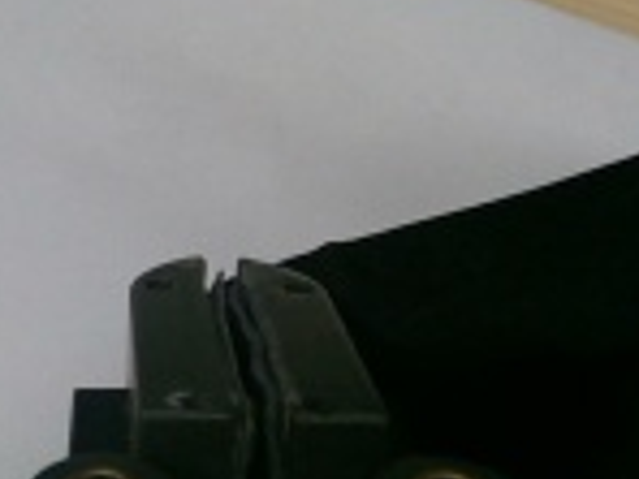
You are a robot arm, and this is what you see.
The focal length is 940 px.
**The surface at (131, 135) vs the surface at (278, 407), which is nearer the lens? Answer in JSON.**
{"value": "surface at (278, 407)"}

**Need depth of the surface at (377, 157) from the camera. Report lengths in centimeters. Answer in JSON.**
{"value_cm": 19.2}

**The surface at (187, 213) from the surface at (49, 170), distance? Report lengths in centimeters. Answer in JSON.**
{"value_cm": 3.3}

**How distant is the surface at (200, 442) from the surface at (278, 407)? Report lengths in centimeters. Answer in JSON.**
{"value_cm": 0.7}

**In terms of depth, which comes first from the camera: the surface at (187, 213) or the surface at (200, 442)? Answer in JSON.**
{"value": "surface at (200, 442)"}

